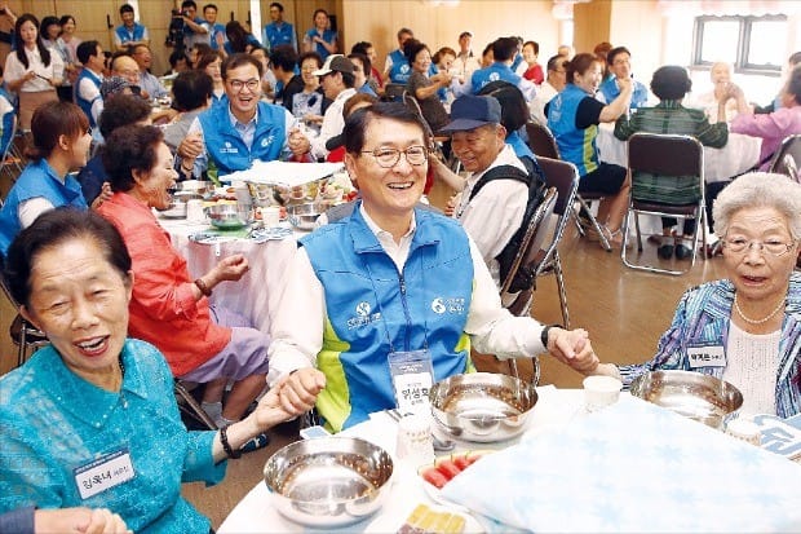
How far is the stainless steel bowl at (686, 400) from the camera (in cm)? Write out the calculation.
Edge pixels: (640, 375), (737, 414)
Actual size parallel to the image plane ≈ 23.4 cm
Size in the image = sqrt((737 - 640)^2 + (414 - 375)^2) = 105 px
Focal length ≈ 770 px
Distance = focal length * actual size / size in the image = 770 * 23.4 / 105 = 171.6 cm
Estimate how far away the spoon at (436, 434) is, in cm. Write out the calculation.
Edge pixels: (393, 409), (451, 450)
Actual size parallel to the image plane ≈ 14.1 cm
Size in the image = sqrt((451 - 393)^2 + (450 - 409)^2) = 71 px
Distance = focal length * actual size / size in the image = 770 * 14.1 / 71 = 152.9 cm
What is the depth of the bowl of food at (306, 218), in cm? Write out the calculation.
Edge pixels: (286, 209), (325, 209)
Actual size parallel to the image plane ≈ 17.2 cm
Size in the image = 325 - 286 = 39 px
Distance = focal length * actual size / size in the image = 770 * 17.2 / 39 = 339.6 cm
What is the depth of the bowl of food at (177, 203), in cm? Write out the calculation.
Edge pixels: (166, 219), (193, 192)
Actual size parallel to the image plane ≈ 18.1 cm
Size in the image = sqrt((193 - 166)^2 + (219 - 192)^2) = 38 px
Distance = focal length * actual size / size in the image = 770 * 18.1 / 38 = 366.8 cm
